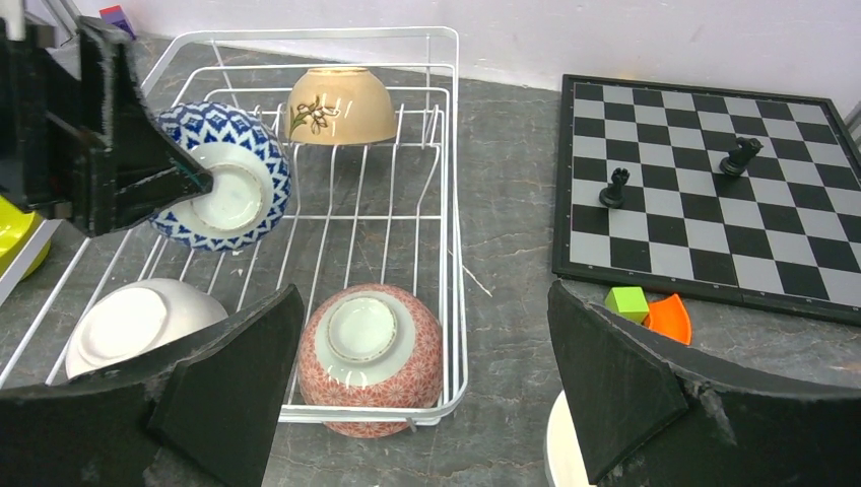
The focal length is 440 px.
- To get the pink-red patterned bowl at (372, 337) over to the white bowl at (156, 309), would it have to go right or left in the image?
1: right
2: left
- 2: left
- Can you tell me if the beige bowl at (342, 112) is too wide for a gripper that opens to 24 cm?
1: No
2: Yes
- 1: No
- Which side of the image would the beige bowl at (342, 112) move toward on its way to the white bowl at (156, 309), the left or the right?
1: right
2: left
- 2: left
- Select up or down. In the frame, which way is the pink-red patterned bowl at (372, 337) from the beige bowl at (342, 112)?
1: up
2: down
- 2: down
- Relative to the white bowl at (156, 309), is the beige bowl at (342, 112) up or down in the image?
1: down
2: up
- 2: up
